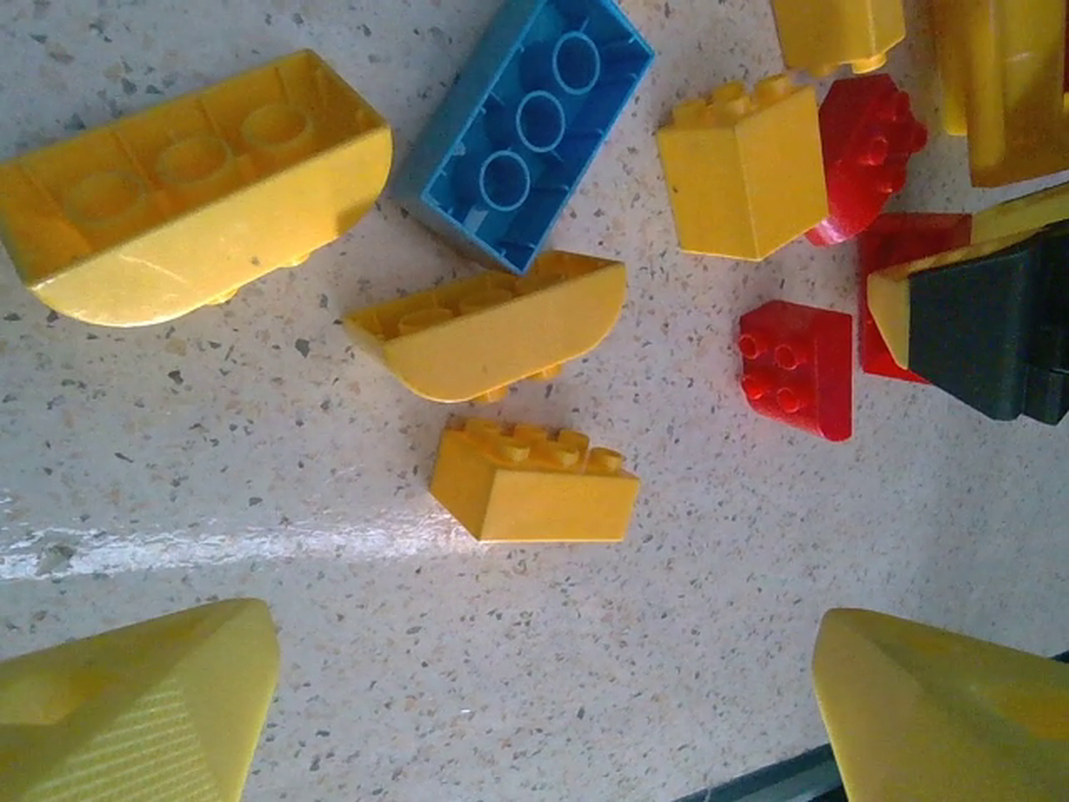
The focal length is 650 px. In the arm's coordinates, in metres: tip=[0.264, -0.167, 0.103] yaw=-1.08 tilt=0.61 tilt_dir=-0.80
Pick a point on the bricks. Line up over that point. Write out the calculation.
Bricks: at (535, 483)
Going straight down, the gripper lands at: (345, 441)
Offset right in the picture ≈ 0.036 m
Offset up in the picture ≈ -0.009 m
Picture right, in the arm's axes = (cos(yaw), sin(yaw)) = (cos(-1.08), sin(-1.08)) = (0.471, -0.882)
Picture up, in the arm's axes = (-sin(yaw), cos(yaw)) = (0.882, 0.471)
Move = offset right * picture right + offset up * picture up = 0.036 * (0.471, -0.882) + (-0.009) * (0.882, 0.471) = (0.009, -0.036) m
New position = tip + move = (0.264, -0.167) + (0.009, -0.036) = (0.273, -0.203) m
Length of the move = sqrt(0.009^2 + (-0.036)^2) = 0.037 m
Already lined up (within 0.02 m)? 0.037 >= 0.02, so no
